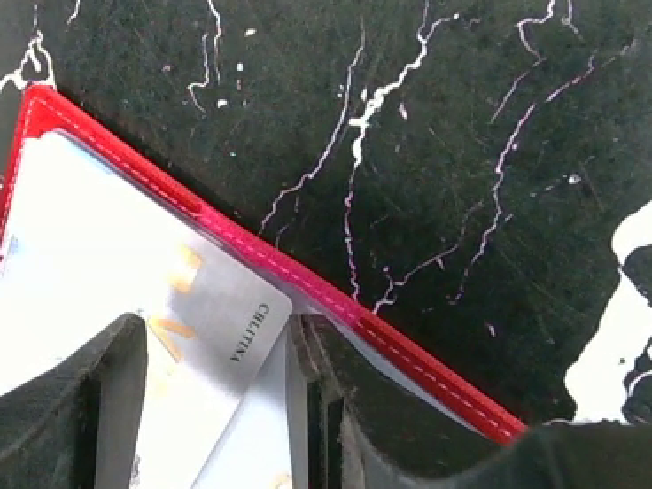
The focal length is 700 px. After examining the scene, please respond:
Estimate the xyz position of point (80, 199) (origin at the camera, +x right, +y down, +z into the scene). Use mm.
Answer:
(-60, -11, 164)

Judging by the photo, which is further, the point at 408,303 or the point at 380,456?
the point at 408,303

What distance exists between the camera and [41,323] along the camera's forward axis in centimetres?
18.2

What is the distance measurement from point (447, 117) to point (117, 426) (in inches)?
3.18

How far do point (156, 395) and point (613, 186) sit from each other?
4.50 inches

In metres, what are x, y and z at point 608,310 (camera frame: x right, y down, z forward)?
(0.051, 0.012, 0.132)

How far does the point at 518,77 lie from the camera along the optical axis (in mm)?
126

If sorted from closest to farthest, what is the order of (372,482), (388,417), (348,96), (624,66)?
(372,482), (388,417), (624,66), (348,96)

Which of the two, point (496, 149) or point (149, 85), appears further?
point (149, 85)

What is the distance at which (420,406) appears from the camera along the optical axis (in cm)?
9.4

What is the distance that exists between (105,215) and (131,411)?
5.5 centimetres

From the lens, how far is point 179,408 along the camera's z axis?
0.17 metres

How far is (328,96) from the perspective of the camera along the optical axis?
0.14m

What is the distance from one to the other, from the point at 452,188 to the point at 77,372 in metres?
0.08

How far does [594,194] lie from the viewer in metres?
0.13

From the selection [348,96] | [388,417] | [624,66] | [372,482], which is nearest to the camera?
[372,482]

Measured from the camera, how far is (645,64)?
0.387ft

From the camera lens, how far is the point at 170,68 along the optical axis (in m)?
0.15

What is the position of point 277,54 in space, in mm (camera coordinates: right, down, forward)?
(-10, -39, 144)

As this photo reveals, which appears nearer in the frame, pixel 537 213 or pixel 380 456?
pixel 380 456

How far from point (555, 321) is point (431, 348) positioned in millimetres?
25

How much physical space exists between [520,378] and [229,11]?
96 millimetres

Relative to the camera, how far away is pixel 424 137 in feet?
0.45
